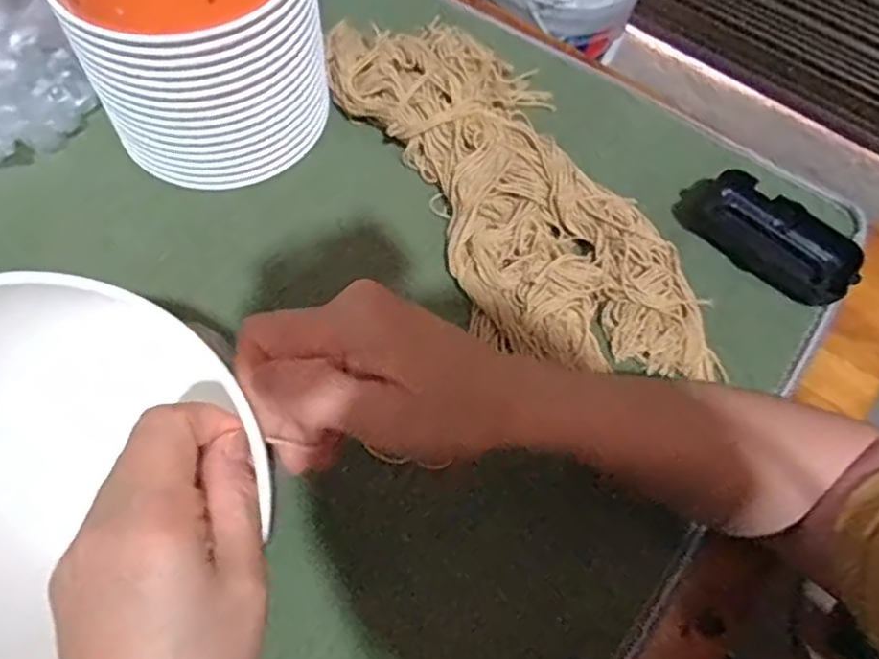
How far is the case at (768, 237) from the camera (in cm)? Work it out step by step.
Opposite edges: (688, 186), (855, 285)
Actual size ≈ 13.6 cm
Size in pixels = √((855 − 688)² + (285 − 186)²) = 194 px
Focal length ≈ 650 px
Depth = focal length × actual size / size in pixels = 650 × 13.6 / 194 = 45.6 cm
